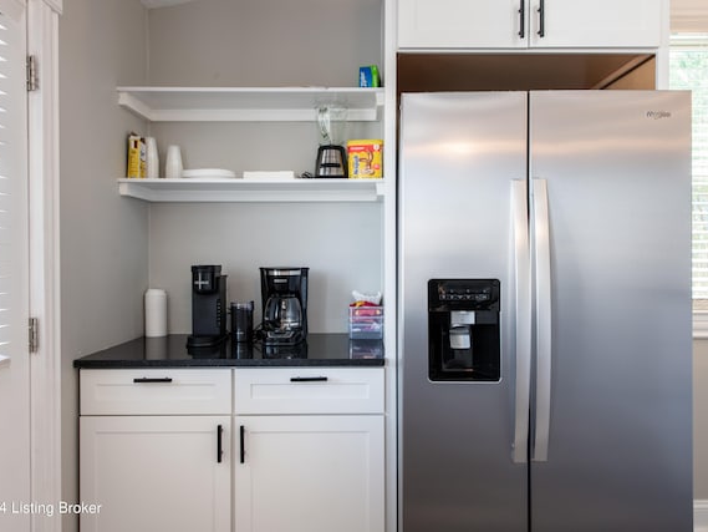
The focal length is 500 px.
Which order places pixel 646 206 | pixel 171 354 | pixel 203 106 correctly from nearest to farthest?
1. pixel 646 206
2. pixel 171 354
3. pixel 203 106

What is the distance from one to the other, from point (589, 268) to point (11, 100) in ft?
5.90

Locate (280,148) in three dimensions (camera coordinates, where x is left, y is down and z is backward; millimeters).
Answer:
(345, -550, -2352)

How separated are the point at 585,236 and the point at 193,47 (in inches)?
75.3

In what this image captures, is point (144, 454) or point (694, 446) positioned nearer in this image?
point (144, 454)

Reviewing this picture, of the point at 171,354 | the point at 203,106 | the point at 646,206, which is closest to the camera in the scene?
the point at 646,206

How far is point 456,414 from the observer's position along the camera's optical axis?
5.31 ft

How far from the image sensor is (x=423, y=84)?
218 centimetres

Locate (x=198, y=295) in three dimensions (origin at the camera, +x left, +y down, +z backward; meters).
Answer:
(0.65, 0.12, -2.09)

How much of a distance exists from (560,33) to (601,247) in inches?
31.5

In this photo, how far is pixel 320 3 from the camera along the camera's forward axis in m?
2.34

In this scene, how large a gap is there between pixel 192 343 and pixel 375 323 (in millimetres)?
742

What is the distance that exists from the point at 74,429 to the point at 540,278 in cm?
165

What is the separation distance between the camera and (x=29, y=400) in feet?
5.04

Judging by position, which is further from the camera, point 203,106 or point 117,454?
point 203,106

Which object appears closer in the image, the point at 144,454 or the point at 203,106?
the point at 144,454

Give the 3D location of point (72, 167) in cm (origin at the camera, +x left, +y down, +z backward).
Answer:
(95, -33, -170)

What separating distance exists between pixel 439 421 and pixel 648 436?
67 centimetres

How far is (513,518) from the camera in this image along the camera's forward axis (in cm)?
161

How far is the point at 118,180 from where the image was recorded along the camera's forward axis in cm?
203

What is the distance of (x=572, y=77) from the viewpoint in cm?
212

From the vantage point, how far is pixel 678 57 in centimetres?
226

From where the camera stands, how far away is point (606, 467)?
5.25ft
